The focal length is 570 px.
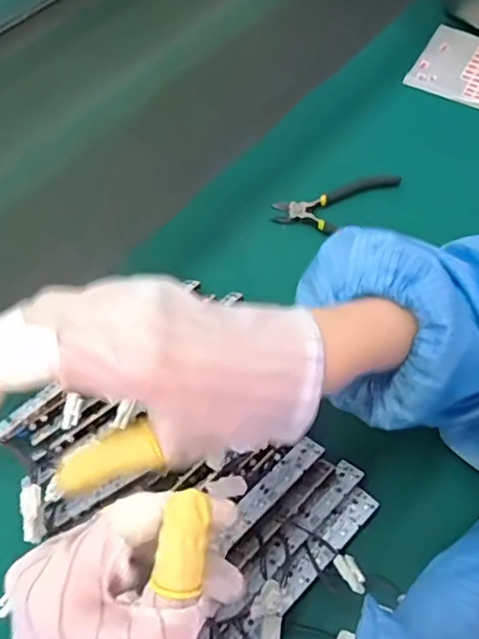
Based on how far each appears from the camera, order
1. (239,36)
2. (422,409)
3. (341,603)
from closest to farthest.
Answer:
(422,409) → (341,603) → (239,36)

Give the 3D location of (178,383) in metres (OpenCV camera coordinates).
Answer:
(-0.023, 0.025, 0.234)

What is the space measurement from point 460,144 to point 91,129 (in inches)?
20.72

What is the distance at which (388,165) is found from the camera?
2.047ft

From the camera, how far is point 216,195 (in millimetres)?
520

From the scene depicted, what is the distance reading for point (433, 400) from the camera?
0.310m

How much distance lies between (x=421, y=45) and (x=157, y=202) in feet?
1.488

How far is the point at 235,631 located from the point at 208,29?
0.673 metres

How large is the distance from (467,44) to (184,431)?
0.636m

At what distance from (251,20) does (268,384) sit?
1.936 ft

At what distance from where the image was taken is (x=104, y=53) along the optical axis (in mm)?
825

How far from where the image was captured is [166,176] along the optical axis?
2.943 feet

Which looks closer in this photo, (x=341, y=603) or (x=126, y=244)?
(x=341, y=603)

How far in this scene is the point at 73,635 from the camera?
0.700 ft

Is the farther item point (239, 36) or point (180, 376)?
point (239, 36)

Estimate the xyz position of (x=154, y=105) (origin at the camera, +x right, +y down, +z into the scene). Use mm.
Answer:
(-117, -307, 840)

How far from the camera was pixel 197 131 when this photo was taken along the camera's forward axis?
0.845 m

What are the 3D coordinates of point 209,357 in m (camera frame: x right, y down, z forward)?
(-0.011, 0.016, 0.240)

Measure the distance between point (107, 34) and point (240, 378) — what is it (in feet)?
2.451

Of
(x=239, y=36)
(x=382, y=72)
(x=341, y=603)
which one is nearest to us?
(x=341, y=603)

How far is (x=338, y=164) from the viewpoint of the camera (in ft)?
1.989

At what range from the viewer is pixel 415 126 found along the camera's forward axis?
0.620 metres

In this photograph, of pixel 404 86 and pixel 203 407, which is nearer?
pixel 203 407
